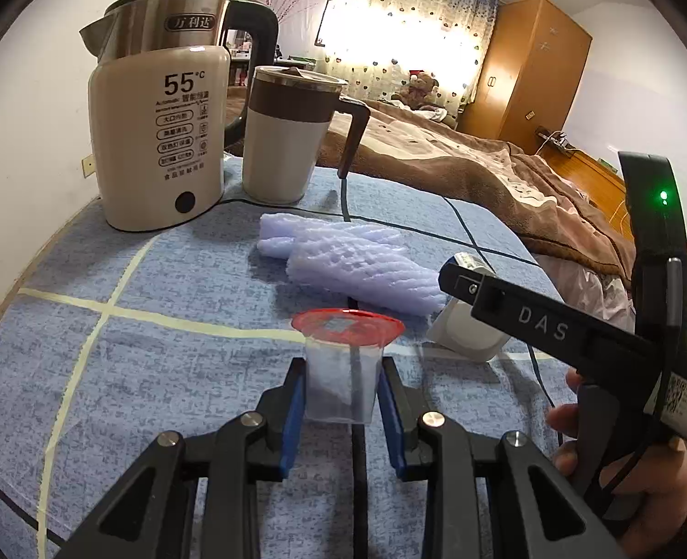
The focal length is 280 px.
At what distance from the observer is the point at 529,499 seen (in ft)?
0.130

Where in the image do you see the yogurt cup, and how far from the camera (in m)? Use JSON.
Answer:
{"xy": [468, 340], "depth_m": 0.176}

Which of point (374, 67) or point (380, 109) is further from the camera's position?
point (374, 67)

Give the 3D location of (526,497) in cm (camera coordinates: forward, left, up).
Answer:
(4.0, -4.3, -5.0)

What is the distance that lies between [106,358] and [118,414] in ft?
0.121

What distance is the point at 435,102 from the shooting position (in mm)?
2142

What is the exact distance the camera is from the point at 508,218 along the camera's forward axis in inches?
21.72

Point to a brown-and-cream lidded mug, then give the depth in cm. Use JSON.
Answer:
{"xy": [289, 132], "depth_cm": 22.3}

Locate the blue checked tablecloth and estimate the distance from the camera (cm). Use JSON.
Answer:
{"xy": [115, 366], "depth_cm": 11.4}

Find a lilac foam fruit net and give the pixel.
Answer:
(344, 262)

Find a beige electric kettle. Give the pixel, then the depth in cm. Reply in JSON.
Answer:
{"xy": [161, 141], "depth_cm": 16.7}

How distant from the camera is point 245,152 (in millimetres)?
252

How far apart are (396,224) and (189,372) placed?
0.242 meters

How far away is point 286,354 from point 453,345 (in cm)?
11.2

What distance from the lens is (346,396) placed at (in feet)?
0.375

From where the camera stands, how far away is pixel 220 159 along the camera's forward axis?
0.239m

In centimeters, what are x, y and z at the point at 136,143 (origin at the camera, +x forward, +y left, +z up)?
(15.5, 15.8, 10.7)

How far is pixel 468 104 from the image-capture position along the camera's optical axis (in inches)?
81.90

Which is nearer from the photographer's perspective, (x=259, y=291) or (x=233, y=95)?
(x=259, y=291)

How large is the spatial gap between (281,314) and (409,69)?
9.027 ft

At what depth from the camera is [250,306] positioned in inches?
6.81

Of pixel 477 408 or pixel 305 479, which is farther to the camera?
pixel 477 408
